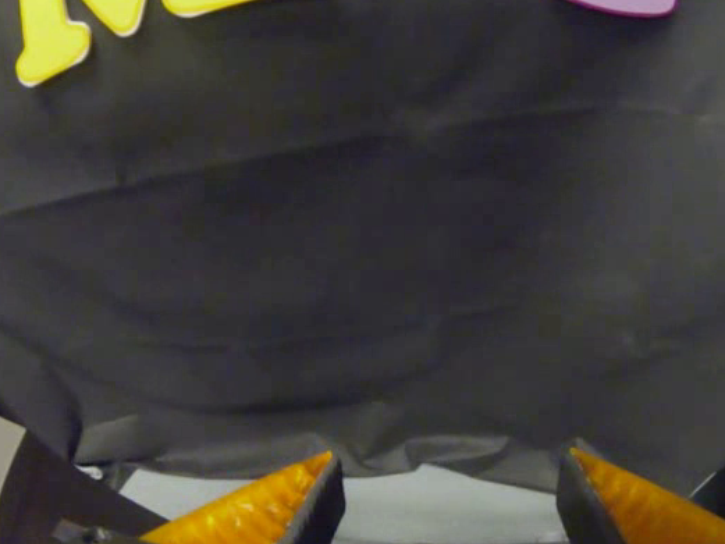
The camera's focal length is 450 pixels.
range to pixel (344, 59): 36 cm
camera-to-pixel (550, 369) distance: 67 cm
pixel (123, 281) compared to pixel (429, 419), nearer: pixel (123, 281)
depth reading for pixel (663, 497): 9 cm
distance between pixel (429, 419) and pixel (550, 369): 33 cm
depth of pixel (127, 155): 44 cm
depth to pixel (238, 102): 40 cm
